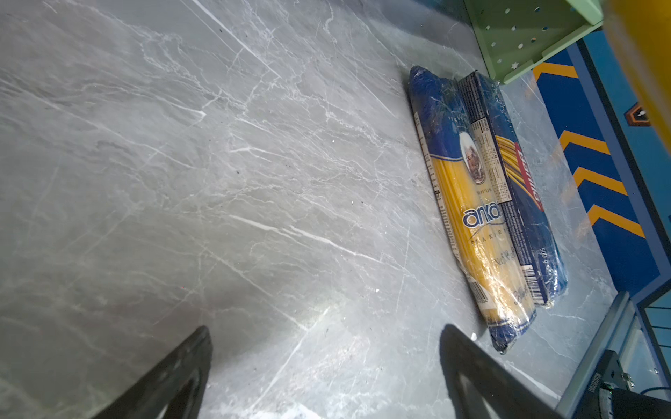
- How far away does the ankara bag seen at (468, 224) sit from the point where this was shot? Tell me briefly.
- The range from the camera to the ankara bag seen at (468, 224) is 23.4 cm.
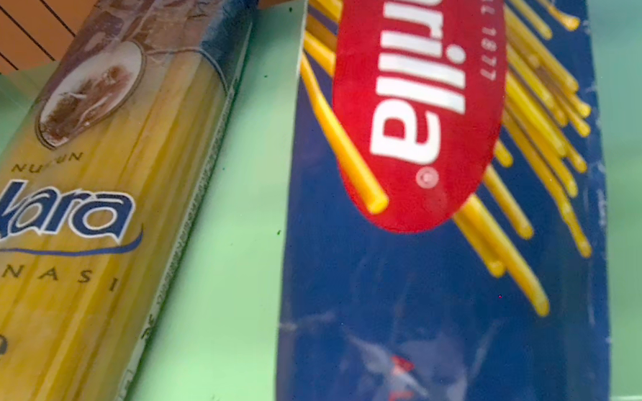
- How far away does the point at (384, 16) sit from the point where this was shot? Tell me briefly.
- The range from the camera to the point at (384, 16) is 9.3 cm.
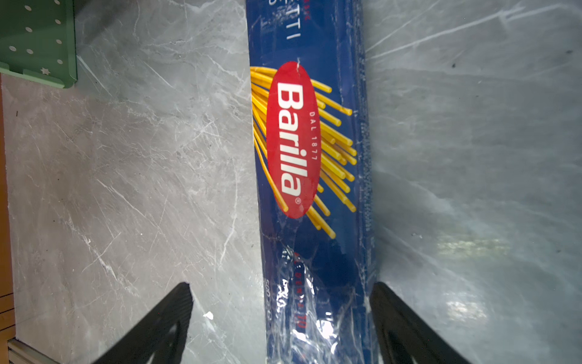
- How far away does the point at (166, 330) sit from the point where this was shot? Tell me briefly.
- The range from the camera to the point at (166, 330) is 7.4 cm.
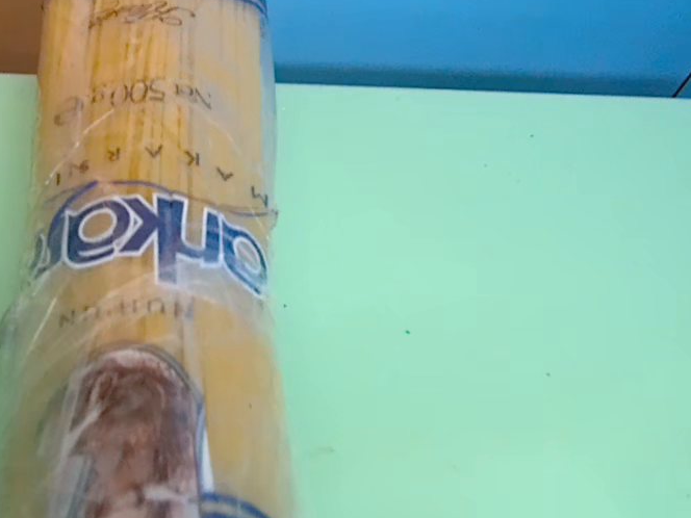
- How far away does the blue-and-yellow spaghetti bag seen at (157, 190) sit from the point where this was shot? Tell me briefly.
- The range from the camera to the blue-and-yellow spaghetti bag seen at (157, 190) is 15.5 cm.
